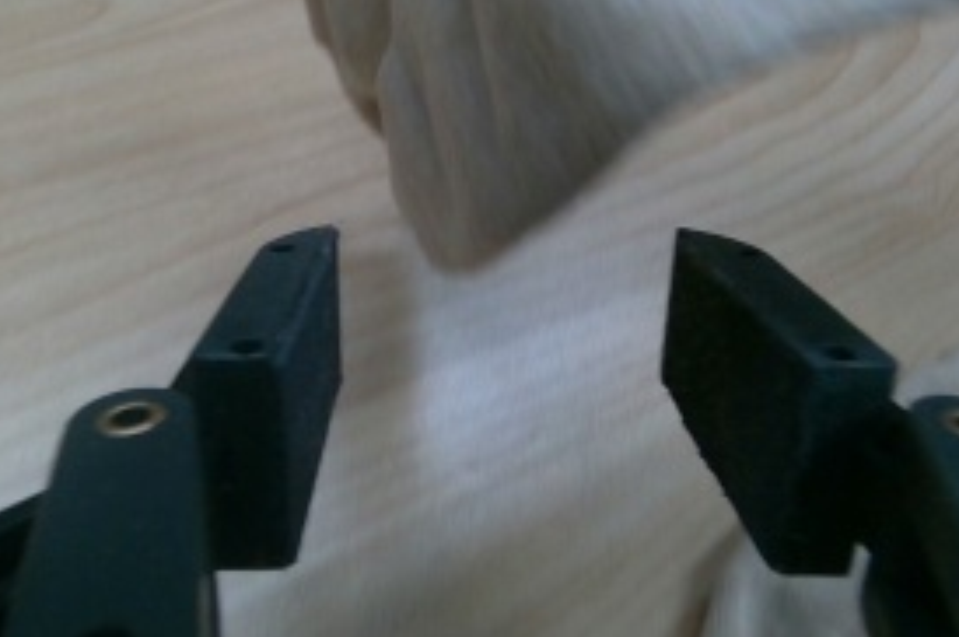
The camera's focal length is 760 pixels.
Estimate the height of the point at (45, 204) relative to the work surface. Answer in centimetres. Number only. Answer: 0.0
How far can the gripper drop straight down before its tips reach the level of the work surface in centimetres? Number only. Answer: 4.3
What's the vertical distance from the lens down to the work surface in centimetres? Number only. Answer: 13.1
